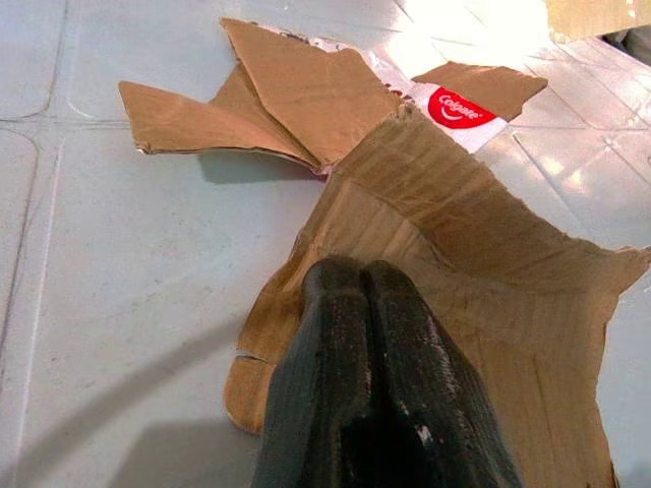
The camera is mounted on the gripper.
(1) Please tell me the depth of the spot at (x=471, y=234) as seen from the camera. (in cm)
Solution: about 11.5 cm
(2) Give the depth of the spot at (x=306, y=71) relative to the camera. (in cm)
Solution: about 16.4 cm
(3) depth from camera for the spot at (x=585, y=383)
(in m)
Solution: about 0.109 m
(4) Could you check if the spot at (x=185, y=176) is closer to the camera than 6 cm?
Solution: no
